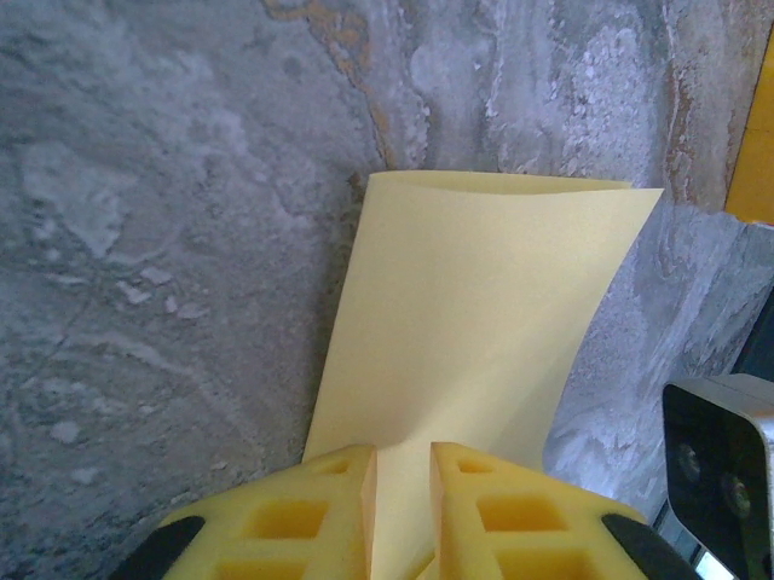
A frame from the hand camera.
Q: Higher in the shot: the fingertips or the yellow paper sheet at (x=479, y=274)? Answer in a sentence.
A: The yellow paper sheet at (x=479, y=274) is higher in the shot.
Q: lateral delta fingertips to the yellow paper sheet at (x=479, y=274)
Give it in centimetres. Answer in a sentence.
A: To line the gripper up with the yellow paper sheet at (x=479, y=274), it needs to move 1.5 cm right.
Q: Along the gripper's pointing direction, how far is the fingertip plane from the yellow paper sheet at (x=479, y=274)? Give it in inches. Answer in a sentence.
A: Along the tool axis, the yellow paper sheet at (x=479, y=274) sits beyond the tool tip by 0.5 in.
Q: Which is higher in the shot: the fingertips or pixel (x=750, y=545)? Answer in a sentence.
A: The fingertips are higher in the shot.
